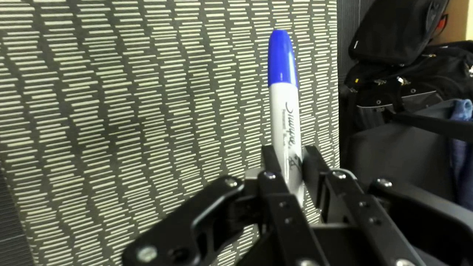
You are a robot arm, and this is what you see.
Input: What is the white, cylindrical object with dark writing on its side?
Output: It is a marker pen.
Input: For a two-finger grasp, how wide is the blue cap @ (283, 58) (cm)? Digits only.
Output: 1.9
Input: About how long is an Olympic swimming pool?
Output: 50 meters
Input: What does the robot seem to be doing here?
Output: It seems to be gripping a marker above a patterned surface.
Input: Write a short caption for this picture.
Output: Gripper holding a blue-capped marker
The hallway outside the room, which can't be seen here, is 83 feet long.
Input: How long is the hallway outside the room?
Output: 83 feet
